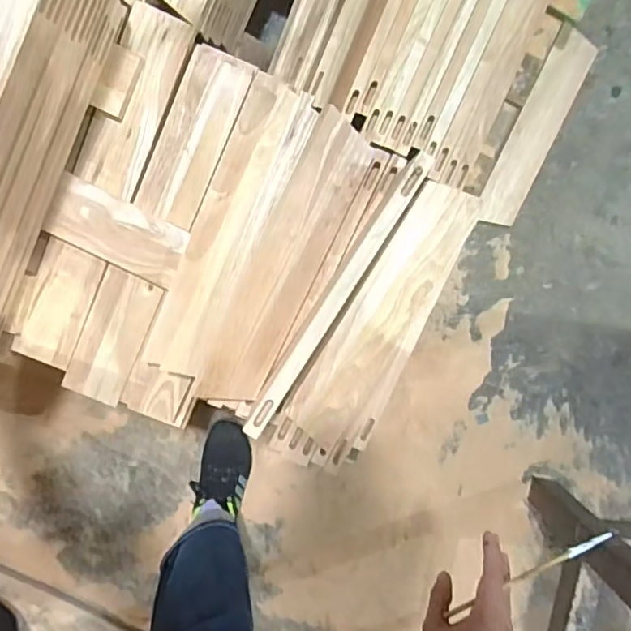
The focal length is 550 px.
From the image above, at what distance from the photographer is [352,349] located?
69.3 cm

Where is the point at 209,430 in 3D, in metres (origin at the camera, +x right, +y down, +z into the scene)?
(-0.204, 0.221, 1.069)

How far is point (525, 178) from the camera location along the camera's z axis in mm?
1041

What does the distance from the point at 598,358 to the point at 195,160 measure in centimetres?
86.2

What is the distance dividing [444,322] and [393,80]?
45.5cm

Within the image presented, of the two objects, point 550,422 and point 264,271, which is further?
point 550,422

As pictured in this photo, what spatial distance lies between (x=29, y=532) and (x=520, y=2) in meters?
1.275

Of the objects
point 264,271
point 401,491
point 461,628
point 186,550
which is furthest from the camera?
point 401,491

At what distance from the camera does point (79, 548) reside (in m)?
1.097

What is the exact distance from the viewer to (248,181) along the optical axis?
664 millimetres

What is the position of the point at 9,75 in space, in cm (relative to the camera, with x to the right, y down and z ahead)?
(-27.1, -21.2, 49.1)

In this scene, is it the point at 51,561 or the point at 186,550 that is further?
the point at 51,561

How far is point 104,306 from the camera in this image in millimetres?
732

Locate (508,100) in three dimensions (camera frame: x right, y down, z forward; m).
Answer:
(0.325, -0.361, 0.931)

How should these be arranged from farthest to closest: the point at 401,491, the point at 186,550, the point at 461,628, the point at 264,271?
the point at 401,491
the point at 186,550
the point at 264,271
the point at 461,628

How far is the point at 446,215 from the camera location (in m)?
0.682

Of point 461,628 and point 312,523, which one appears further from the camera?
point 312,523

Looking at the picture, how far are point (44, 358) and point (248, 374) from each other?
0.935 feet

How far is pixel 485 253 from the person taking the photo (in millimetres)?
1062

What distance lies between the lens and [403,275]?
68.3 centimetres

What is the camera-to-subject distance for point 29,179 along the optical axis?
0.609 meters

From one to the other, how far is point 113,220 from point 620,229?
936 millimetres

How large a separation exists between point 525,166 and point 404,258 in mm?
500
